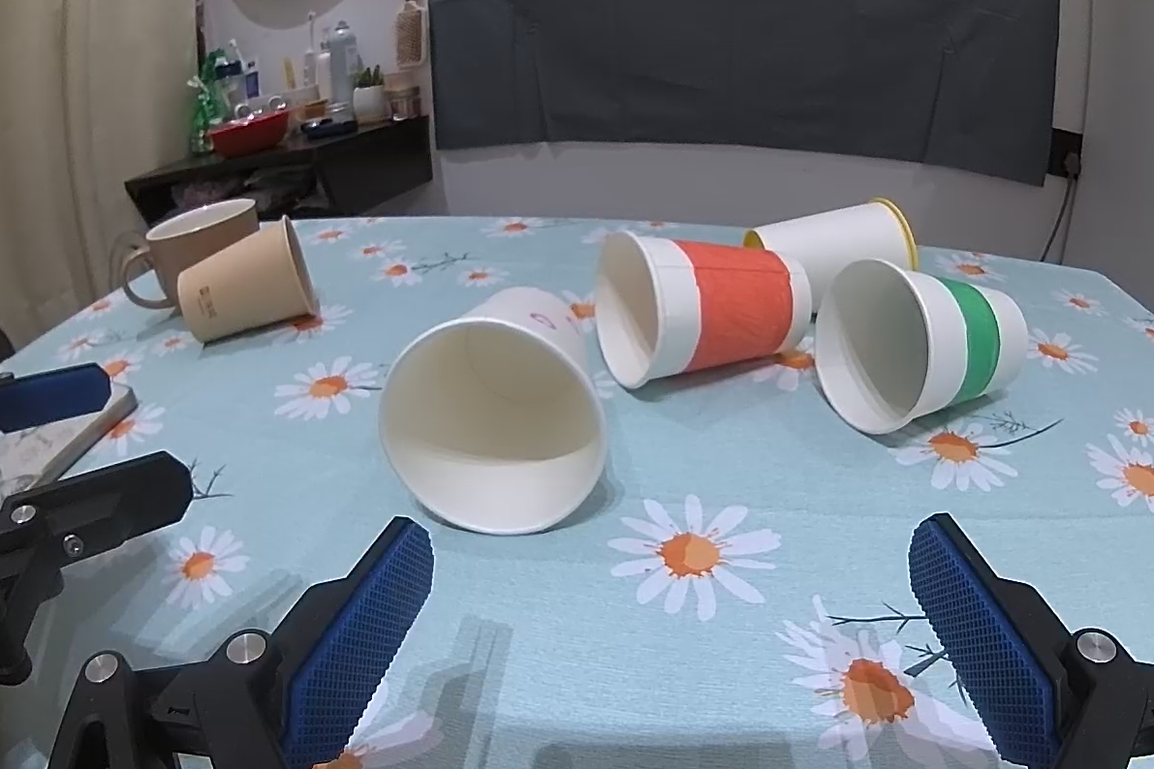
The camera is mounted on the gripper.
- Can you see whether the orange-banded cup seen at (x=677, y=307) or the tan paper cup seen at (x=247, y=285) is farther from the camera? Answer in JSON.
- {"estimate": "tan paper cup"}
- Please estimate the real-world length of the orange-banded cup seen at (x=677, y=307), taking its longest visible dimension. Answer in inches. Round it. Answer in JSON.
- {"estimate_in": 4}
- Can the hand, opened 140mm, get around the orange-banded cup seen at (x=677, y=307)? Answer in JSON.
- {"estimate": true}
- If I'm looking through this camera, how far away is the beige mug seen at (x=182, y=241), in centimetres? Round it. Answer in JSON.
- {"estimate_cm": 32}
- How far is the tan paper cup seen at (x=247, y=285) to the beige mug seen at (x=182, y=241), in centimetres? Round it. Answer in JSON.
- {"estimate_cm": 10}
